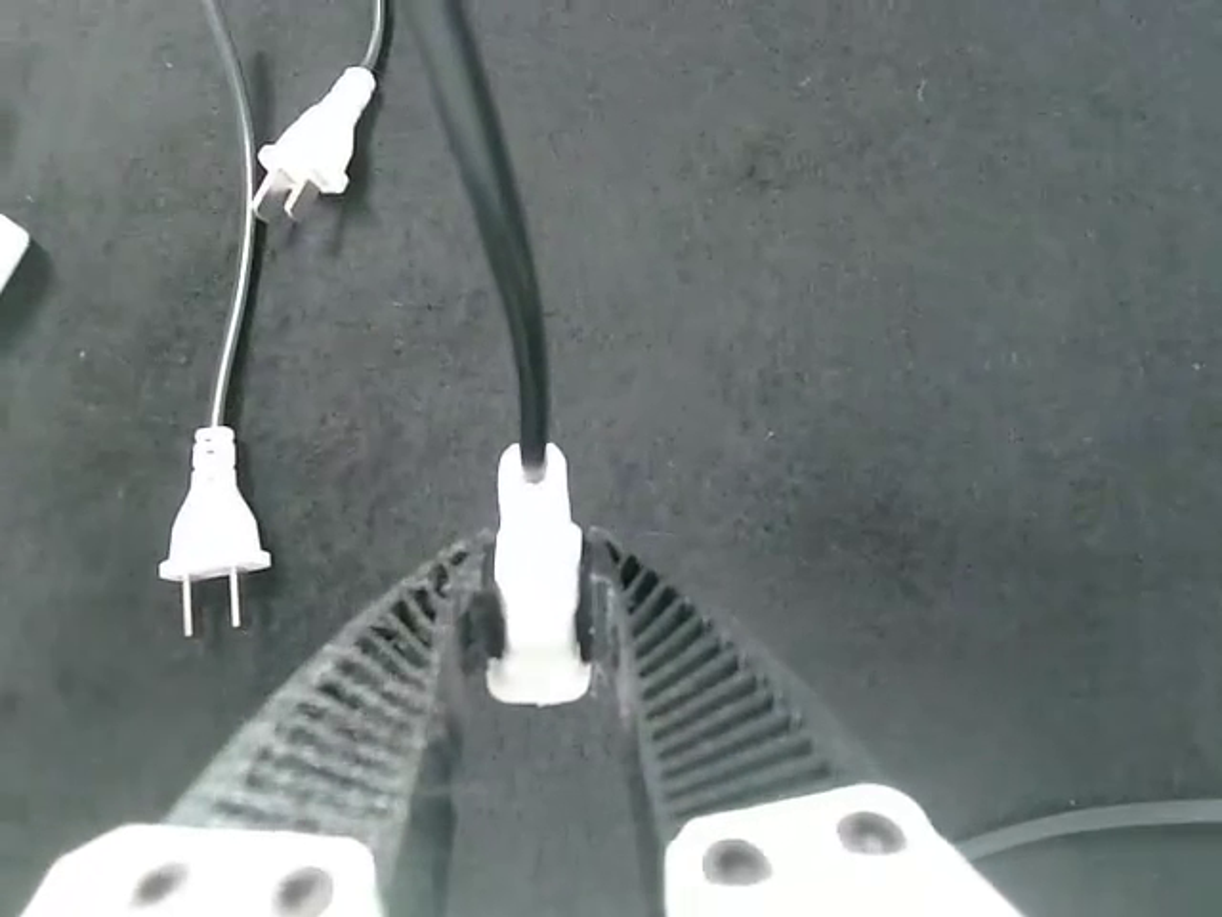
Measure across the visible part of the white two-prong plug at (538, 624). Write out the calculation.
True size ≈ 3.5 cm
Edges: (538, 480), (538, 705)
Apparent size = 705 − 480 = 225 px
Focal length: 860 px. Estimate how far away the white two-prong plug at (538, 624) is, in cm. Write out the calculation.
Depth = focal length × true size ÷ apparent size = 860 × 3.5 ÷ 225 = 13.4 cm
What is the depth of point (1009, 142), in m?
0.228
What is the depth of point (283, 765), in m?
0.086
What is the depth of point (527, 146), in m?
0.242
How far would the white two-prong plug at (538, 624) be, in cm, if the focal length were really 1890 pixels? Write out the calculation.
Depth = focal length × true size ÷ apparent size = 1890 × 3.5 ÷ 225 = 29.4 cm
